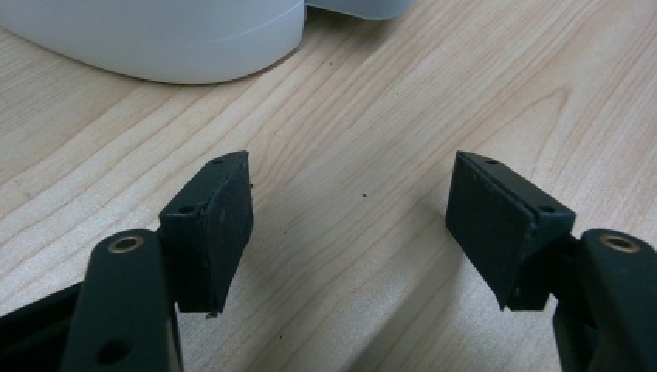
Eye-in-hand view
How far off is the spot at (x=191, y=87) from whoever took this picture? 13.1 cm
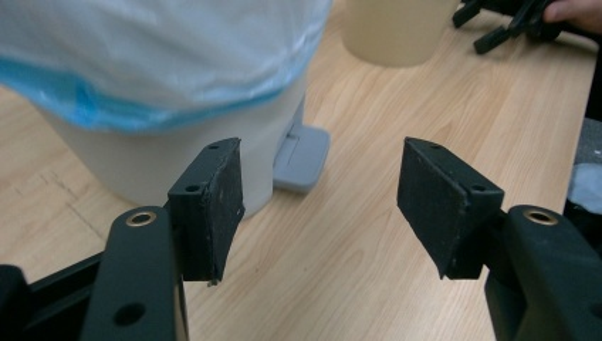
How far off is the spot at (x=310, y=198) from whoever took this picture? 28.0 cm
